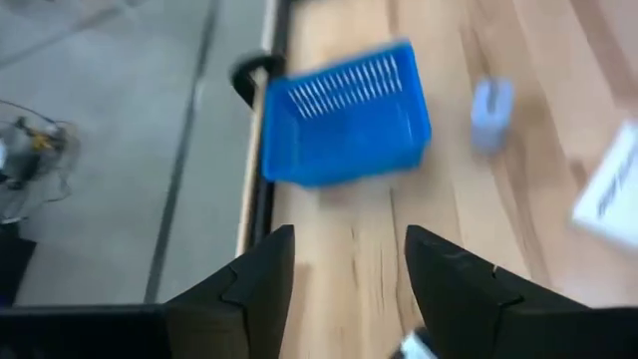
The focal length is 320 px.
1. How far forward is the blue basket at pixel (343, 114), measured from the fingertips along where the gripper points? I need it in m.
0.268 metres along the approach axis.
